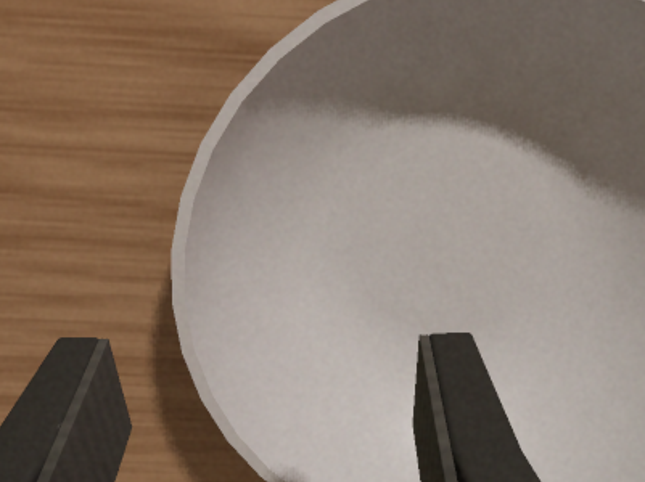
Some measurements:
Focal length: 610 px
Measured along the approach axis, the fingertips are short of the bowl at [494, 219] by 8.4 cm.
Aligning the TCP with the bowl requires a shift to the right.
